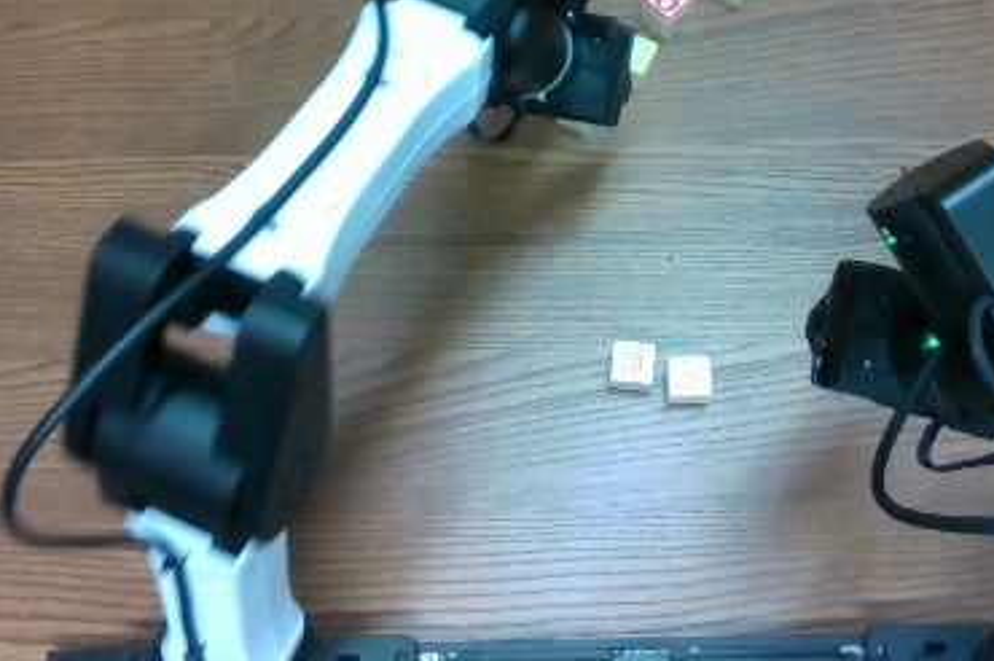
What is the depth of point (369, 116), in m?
0.531
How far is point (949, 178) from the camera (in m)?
0.489
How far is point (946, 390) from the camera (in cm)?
55.5
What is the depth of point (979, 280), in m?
0.493
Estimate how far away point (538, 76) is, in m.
0.724
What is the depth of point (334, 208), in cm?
49.8
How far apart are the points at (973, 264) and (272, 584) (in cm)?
38.2
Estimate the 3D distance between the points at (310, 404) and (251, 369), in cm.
3.7
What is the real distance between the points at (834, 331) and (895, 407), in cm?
4.7
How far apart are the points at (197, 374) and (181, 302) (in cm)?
3.1
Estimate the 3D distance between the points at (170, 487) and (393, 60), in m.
0.205
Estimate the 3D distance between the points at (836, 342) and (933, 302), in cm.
10.5
